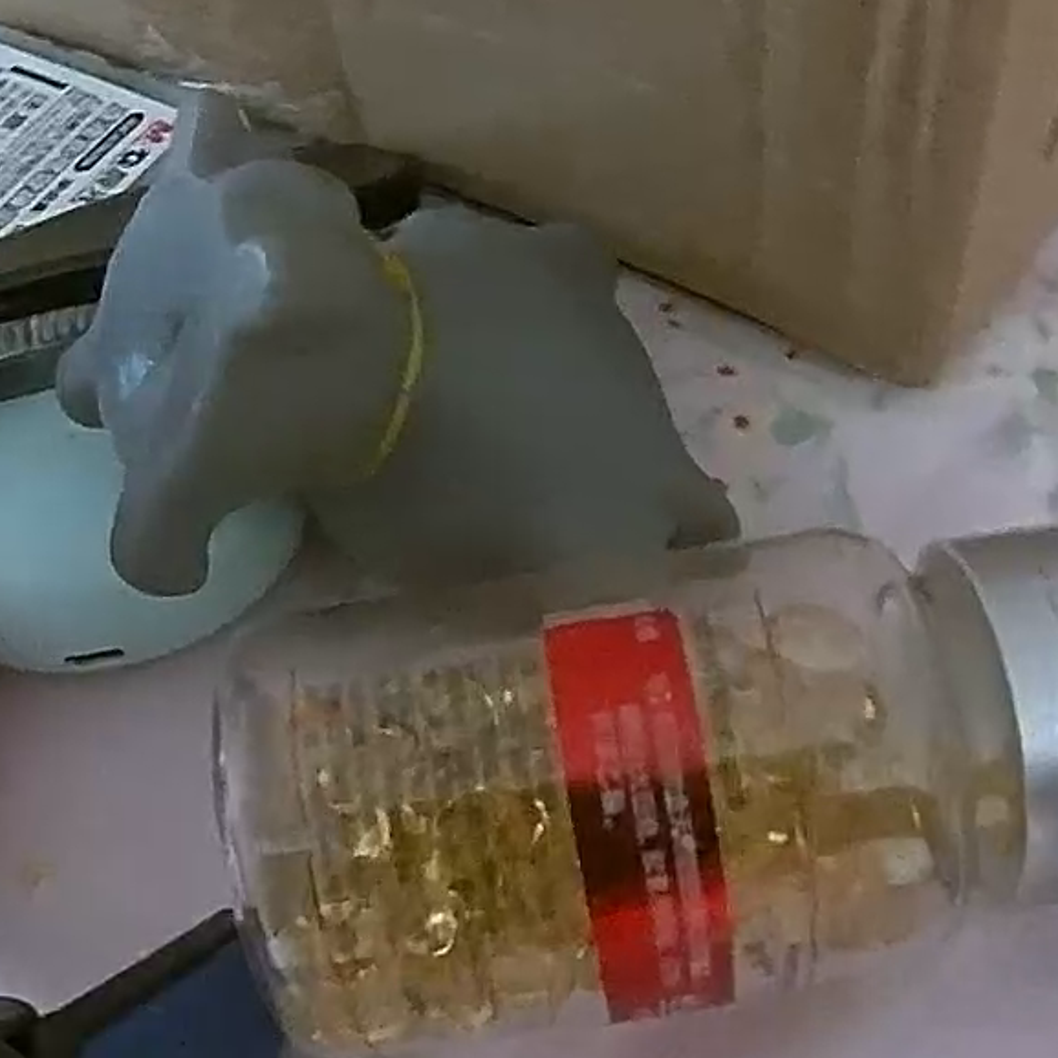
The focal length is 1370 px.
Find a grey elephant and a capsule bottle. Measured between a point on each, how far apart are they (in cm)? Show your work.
Grey elephant: pixel (377, 363), depth ≈ 12.9 cm
Capsule bottle: pixel (689, 784), depth ≈ 11.8 cm
Offset across the image ≈ 5.0 cm
Depth offset = 12.9 − 11.8 = 1.1 cm
Distance = √(offset across the image² + depth offset²) = √(5.0² + 1.1²) = 5.1 cm
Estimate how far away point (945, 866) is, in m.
0.12
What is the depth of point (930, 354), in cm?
17.3
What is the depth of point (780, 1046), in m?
0.14
